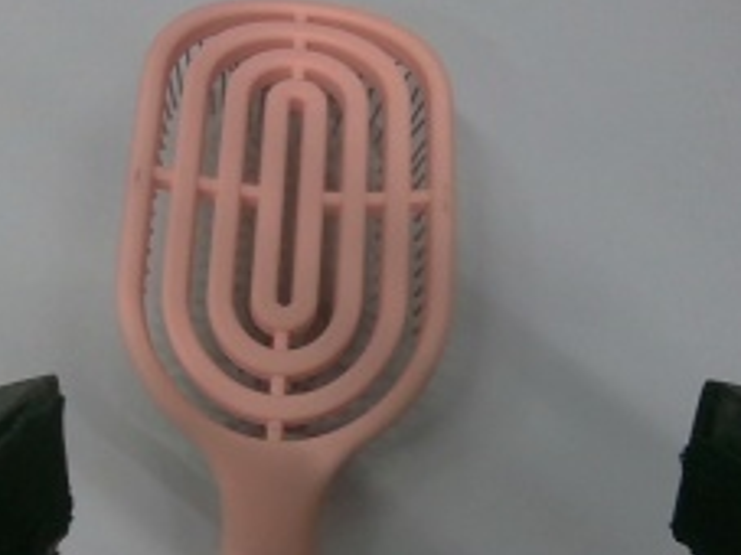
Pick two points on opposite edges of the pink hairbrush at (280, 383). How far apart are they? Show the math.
Actual span ≈ 5.8 cm
Opposite edges: (145, 383), (422, 383)
Span in pixels = 422 − 145 = 277 px
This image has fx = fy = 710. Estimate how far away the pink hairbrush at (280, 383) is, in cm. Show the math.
Distance from the camera = focal length × actual span ÷ span in pixels = 710 × 5.8 ÷ 277 = 14.9 cm
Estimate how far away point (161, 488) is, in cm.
17.4
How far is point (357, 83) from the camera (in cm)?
16.4
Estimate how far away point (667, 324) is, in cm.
19.3
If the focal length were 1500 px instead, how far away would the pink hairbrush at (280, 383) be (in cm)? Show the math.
Distance from the camera = focal length × actual span ÷ span in pixels = 1500 × 5.8 ÷ 277 = 31.4 cm
